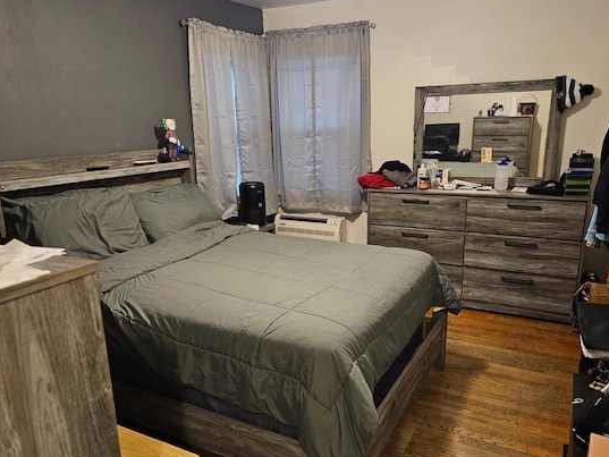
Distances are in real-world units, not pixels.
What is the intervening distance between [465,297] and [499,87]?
164 centimetres

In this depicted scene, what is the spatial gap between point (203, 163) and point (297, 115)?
109 cm

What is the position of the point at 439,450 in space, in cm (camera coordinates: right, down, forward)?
(61, 101, 207)

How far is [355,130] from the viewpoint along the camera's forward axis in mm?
4136

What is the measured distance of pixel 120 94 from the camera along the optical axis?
3158mm

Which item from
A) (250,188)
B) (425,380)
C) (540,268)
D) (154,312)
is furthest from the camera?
(250,188)

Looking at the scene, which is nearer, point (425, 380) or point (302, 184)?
point (425, 380)

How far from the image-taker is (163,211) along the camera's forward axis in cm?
297

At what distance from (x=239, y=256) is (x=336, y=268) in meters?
0.58

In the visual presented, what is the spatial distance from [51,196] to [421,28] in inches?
120

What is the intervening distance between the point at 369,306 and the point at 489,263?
1883 millimetres

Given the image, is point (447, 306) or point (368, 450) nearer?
point (368, 450)

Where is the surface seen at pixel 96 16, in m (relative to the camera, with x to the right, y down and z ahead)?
(-1.31, -1.34, 2.96)

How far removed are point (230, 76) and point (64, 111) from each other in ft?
5.09

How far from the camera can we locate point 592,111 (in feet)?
11.0

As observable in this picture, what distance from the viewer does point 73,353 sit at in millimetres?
904

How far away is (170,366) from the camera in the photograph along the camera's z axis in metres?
1.90

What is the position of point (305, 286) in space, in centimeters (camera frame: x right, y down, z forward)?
(1, 27, 217)

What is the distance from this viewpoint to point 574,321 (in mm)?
3056

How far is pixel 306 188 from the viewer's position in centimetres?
445

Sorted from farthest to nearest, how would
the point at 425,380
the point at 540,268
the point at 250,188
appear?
the point at 250,188 → the point at 540,268 → the point at 425,380

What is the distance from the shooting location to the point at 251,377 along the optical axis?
1.71 m
